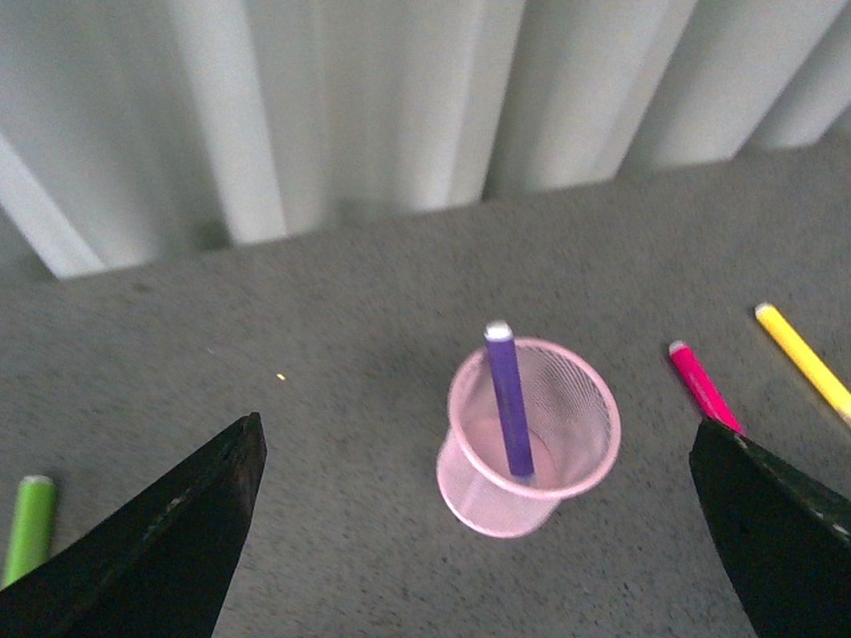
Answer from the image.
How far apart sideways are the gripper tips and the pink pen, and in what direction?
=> About 19.7 cm right.
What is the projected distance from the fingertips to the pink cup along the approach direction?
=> The pink cup is 17.0 cm ahead.
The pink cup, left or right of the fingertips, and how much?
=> Around 7.9 cm right.
